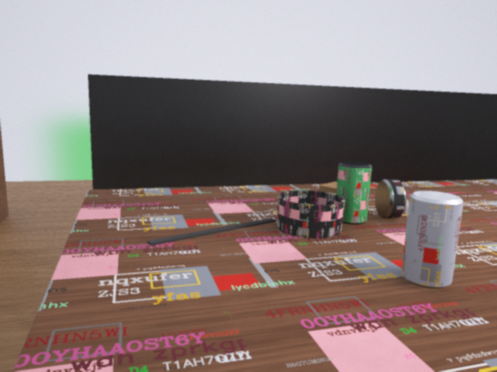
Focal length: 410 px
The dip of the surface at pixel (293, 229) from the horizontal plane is 88°.
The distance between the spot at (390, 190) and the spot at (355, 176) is 9.5 cm.
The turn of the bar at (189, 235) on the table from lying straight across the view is 37°.
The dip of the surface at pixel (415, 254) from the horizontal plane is 90°.
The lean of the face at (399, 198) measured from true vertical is 16°.
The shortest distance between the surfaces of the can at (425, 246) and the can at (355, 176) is 22.6 cm.
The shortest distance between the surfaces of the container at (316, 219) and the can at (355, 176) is 1.9 cm.
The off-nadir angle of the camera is 78°.
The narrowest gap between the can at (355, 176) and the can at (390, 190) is 4.2 cm.
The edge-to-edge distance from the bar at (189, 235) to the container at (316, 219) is 1.0 cm.
